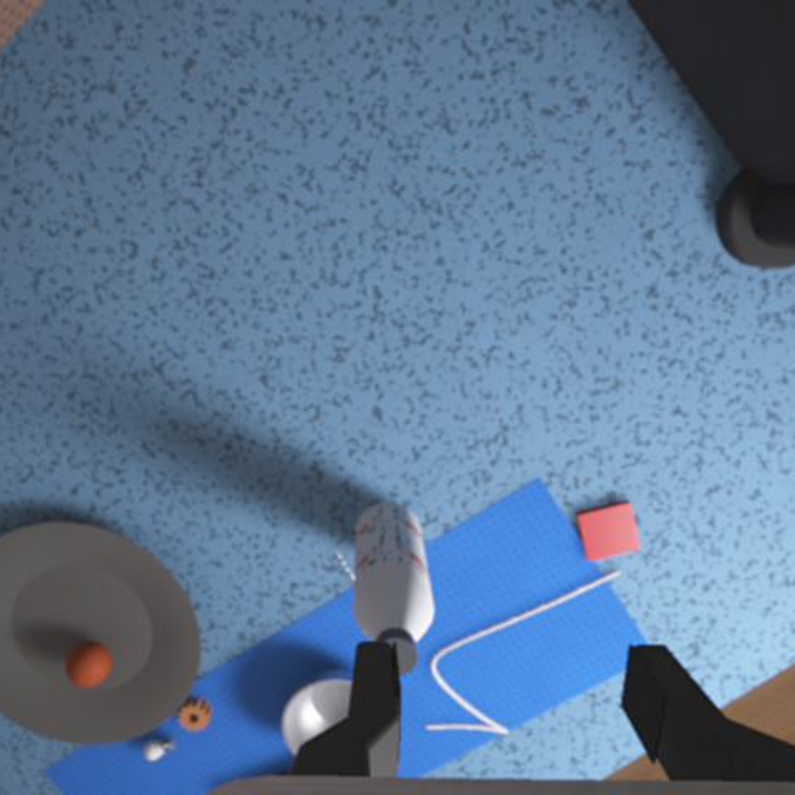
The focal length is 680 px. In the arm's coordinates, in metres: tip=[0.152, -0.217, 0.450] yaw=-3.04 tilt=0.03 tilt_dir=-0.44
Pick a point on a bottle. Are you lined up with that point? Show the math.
Bottle: at (391, 580)
Going straight down, the gripper lands at: (404, 334)
Error right in the image ≈ -0.012 m
Error up in the image ≈ -0.164 m
Image right, in the arm's axes = (cos(yaw), sin(yaw)) = (cos(-3.04), sin(-3.04)) = (-0.995, -0.101)
Image up, in the arm's axes = (-sin(yaw), cos(yaw)) = (0.101, -0.995)
Move = error right * image right + error up * image up = -0.012 * (-0.995, -0.101) + (-0.164) * (0.101, -0.995) = (-0.005, 0.164) m
Goal = tip + move = (0.152, -0.217) + (-0.005, 0.164) = (0.147, -0.053) m
Length of the move = sqrt((-0.005)^2 + 0.164^2) = 0.164 m
Lined up (within 0.02 m)? 0.164 >= 0.02, so no
